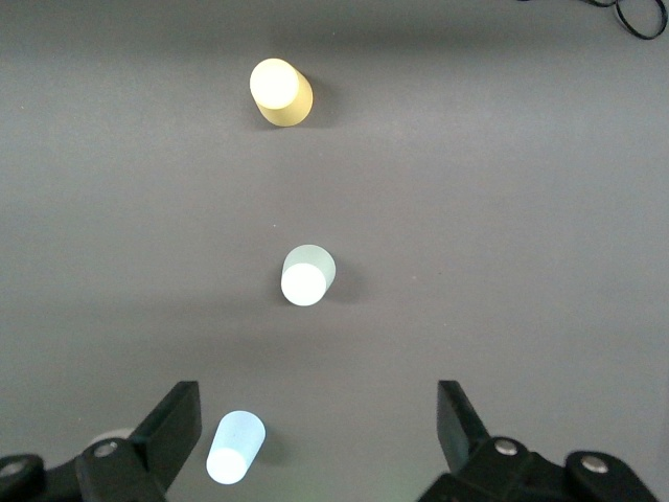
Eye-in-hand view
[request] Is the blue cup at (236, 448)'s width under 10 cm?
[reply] Yes.
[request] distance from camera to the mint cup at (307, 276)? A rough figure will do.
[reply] 51 cm from the camera.
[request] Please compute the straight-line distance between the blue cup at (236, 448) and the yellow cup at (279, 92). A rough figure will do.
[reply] Approximately 48 cm.
